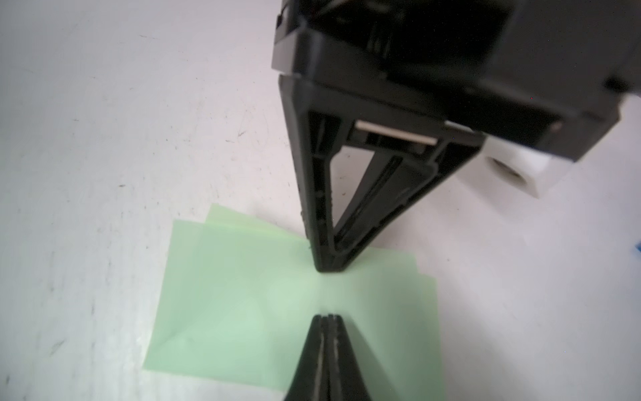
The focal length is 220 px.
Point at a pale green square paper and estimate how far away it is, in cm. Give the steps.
Pixel: (277, 312)
Opposite edges: (163, 283), (439, 342)
Size in the image = sqrt((439 - 163)^2 + (342 - 283)^2) = 282 px
Actual size: about 12.6 cm
Depth = focal length * actual size / size in the image = 220 * 12.6 / 282 = 9.8 cm
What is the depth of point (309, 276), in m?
0.109
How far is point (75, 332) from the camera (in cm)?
8.6
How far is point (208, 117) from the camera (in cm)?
15.6
